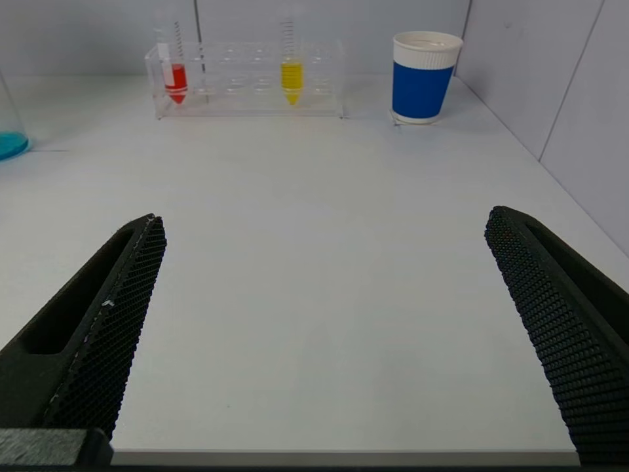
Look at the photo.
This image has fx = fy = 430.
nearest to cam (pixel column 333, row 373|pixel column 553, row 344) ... Pixel column 553, row 344.
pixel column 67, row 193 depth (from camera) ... 38.9 centimetres.
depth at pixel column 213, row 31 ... 63.7 centimetres.
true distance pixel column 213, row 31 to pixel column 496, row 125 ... 42.5 centimetres.
